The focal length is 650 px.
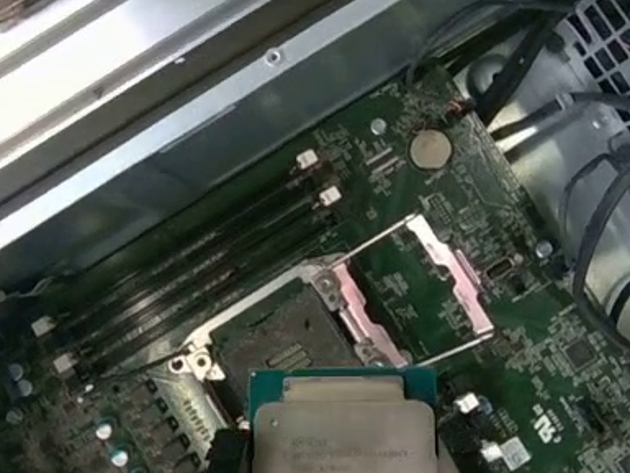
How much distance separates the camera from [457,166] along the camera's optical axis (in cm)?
32.2

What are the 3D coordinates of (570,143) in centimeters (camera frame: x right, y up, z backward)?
(13.2, 4.9, -33.6)

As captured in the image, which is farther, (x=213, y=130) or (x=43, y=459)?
(x=43, y=459)

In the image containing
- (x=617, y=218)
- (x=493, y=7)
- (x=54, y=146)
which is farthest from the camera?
(x=617, y=218)

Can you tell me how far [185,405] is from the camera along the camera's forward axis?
31.8 centimetres

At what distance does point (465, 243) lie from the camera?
1.051 ft

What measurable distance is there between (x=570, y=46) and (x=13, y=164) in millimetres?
276

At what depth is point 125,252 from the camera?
12.52 inches

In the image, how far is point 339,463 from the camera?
0.505 ft

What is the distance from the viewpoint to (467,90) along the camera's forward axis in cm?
33.9

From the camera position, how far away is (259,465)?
0.505 feet

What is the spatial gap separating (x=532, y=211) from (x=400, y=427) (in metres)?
0.191

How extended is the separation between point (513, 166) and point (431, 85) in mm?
60

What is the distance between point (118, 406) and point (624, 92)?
0.288 m

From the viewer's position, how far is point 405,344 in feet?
1.046

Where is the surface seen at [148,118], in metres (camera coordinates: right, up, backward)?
(-0.045, 0.032, -0.172)

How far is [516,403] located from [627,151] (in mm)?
139

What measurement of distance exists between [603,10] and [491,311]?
0.148 metres

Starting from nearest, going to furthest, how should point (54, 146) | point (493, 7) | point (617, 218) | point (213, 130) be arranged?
point (54, 146) < point (213, 130) < point (493, 7) < point (617, 218)

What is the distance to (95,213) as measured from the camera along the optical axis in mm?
249

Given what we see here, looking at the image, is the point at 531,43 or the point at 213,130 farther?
the point at 531,43

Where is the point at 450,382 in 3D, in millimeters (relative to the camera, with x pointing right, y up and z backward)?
(64, -69, -312)

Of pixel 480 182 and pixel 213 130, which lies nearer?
pixel 213 130
